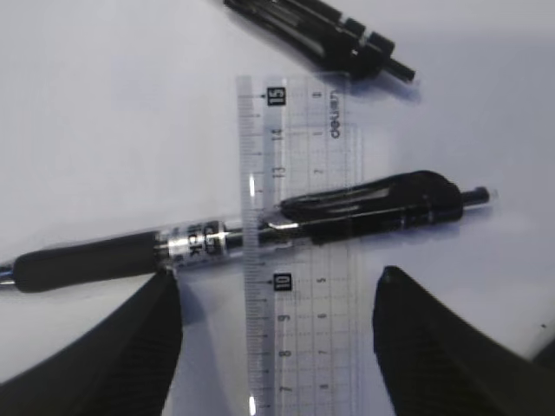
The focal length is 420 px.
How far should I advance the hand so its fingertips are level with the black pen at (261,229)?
About 0.007 m along the axis.
